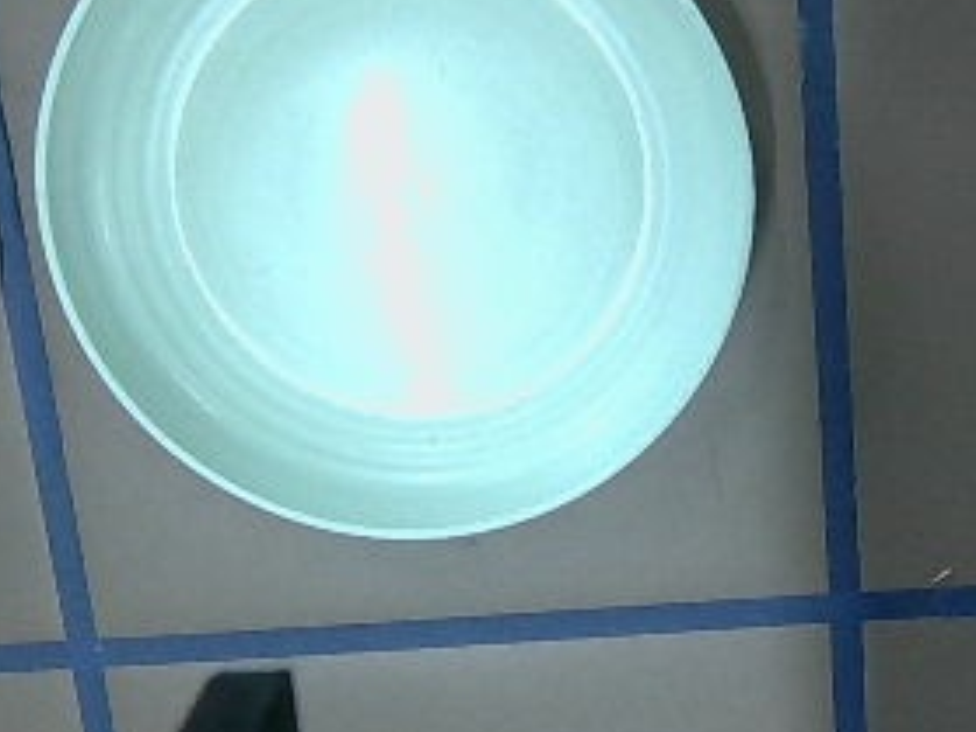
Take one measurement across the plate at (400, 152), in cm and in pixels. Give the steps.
True size ≈ 19.6 cm
Opposite edges: (51, 70), (734, 298)
Size in pixels = √((734 − 51)² + (298 − 70)²) = 720 px
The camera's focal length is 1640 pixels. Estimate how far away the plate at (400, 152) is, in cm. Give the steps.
Distance from the camera = focal length × true size ÷ size in pixels = 1640 × 19.6 ÷ 720 = 44.6 cm
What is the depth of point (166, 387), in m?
0.468
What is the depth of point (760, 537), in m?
0.498
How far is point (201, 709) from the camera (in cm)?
13.4
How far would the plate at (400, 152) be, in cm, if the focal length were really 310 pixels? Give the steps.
Distance from the camera = focal length × true size ÷ size in pixels = 310 × 19.6 ÷ 720 = 8.4 cm
